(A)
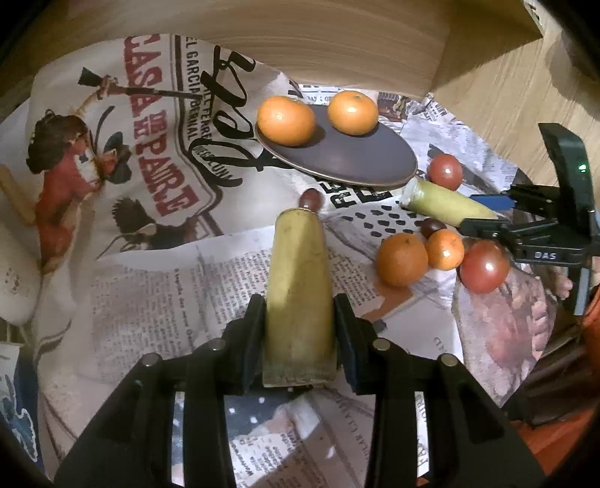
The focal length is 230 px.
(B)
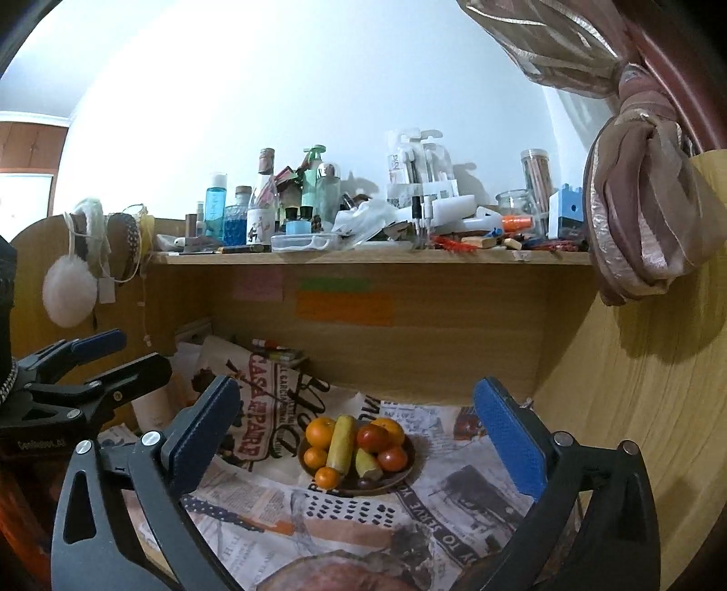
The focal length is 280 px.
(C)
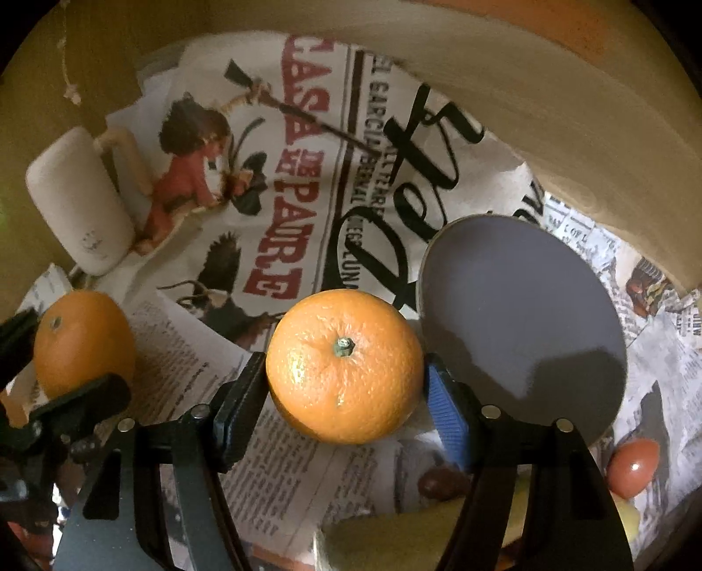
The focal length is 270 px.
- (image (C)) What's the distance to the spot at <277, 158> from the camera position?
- About 7.8 in.
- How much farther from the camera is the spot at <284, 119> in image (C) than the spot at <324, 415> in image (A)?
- 3.3 in.
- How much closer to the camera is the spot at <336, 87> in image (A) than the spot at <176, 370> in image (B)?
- 6.4 in.
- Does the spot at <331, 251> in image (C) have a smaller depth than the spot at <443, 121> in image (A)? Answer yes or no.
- Yes.
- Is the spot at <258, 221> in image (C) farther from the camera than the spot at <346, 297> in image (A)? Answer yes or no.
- Yes.
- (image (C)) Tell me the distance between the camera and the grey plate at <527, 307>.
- About 6.5 in.
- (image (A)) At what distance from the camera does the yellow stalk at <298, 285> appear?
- About 4.3 in.
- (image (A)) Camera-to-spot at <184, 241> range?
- About 6.2 in.
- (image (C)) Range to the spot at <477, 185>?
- About 8.3 in.
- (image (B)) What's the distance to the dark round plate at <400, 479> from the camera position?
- About 13.7 in.
